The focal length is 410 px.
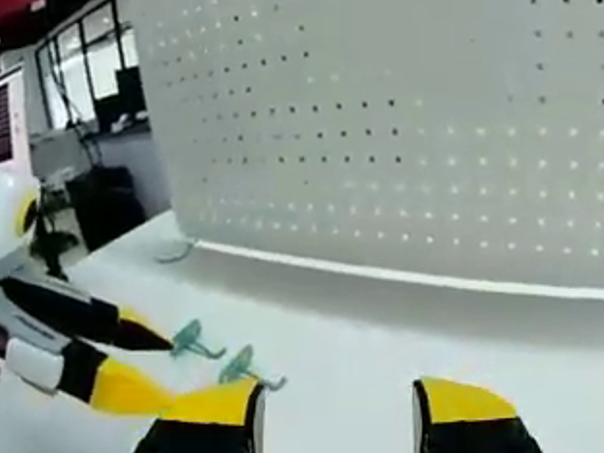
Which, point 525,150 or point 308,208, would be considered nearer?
point 525,150

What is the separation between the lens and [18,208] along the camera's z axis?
0.631 ft

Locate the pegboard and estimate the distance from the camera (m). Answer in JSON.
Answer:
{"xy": [486, 82], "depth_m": 0.283}

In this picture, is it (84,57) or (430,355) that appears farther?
(84,57)

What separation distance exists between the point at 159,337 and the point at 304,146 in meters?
0.230

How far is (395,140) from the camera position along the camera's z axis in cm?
35.0

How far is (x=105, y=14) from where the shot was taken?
468.3cm

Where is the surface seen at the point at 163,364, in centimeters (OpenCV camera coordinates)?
(-12.9, 12.9, 35.0)

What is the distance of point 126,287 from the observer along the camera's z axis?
19.77 inches

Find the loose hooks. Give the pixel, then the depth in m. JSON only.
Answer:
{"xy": [219, 357], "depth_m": 0.352}

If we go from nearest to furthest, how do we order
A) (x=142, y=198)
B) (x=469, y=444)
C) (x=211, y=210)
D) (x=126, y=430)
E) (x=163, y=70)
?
(x=469, y=444), (x=126, y=430), (x=163, y=70), (x=211, y=210), (x=142, y=198)

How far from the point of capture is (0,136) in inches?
26.69

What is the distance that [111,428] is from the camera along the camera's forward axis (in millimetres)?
278

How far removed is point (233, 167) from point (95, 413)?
12.17 inches

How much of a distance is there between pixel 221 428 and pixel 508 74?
0.304m

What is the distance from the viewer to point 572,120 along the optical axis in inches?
10.13

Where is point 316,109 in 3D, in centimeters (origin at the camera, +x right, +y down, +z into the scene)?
(1.3, -11.2, 38.3)

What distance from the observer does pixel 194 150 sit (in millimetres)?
500

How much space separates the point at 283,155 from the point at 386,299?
0.181 m
